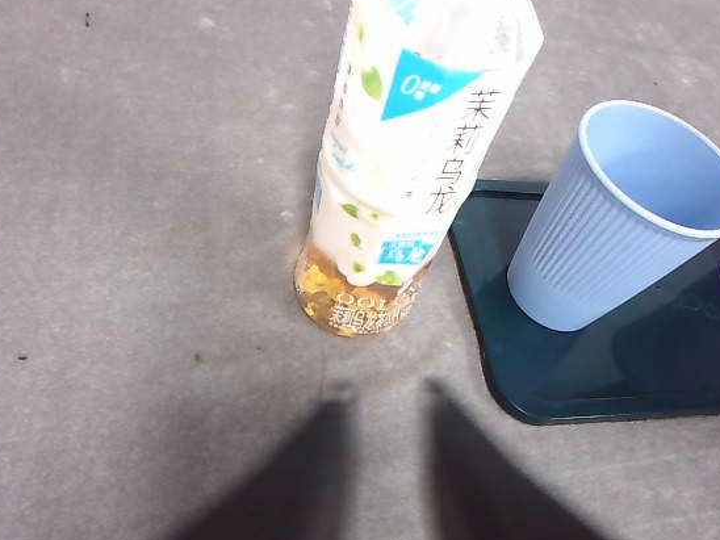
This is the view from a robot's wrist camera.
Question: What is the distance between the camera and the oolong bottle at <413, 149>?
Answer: 20.2cm

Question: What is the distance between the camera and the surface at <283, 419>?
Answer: 27.5cm

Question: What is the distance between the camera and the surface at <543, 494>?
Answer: 7.8cm

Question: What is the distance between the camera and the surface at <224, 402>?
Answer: 27.5cm

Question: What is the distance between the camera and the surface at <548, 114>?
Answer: 45.6cm

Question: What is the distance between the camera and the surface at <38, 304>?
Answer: 28.3cm

